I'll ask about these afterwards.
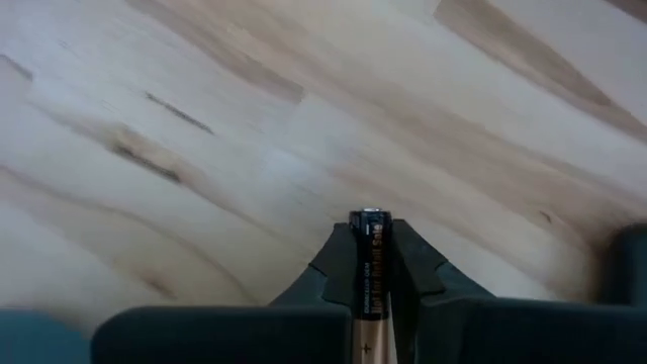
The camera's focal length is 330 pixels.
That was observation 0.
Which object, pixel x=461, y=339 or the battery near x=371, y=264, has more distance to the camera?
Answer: the battery near x=371, y=264
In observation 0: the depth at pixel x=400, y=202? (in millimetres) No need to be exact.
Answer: around 114 mm
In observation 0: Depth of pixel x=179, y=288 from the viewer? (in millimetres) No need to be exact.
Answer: around 112 mm
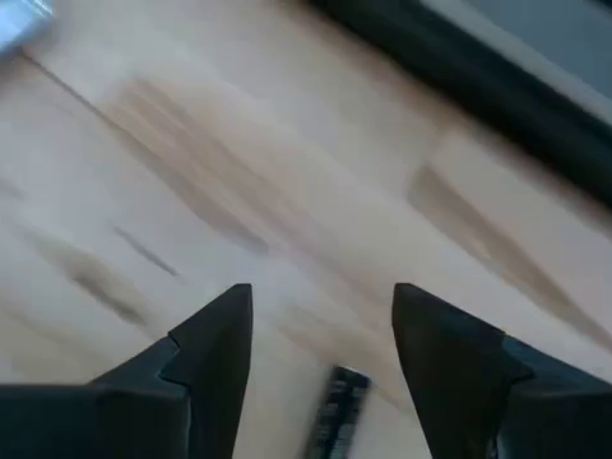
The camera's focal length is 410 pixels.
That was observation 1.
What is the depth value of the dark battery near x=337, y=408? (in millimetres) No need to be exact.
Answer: around 135 mm
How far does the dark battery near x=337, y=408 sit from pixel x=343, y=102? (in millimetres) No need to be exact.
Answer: around 116 mm
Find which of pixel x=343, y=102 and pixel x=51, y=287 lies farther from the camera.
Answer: pixel x=343, y=102
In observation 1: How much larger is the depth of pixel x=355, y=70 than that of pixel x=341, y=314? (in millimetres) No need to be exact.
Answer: around 28 mm
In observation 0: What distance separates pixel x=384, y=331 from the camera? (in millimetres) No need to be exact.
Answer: around 96 mm
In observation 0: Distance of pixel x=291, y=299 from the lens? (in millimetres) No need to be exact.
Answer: around 60 mm
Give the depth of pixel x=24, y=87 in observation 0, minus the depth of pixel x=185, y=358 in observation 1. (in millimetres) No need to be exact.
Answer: 50 mm
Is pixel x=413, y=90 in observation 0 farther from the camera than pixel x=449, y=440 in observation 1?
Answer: yep
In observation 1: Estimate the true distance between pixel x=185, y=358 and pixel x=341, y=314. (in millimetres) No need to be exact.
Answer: around 89 mm
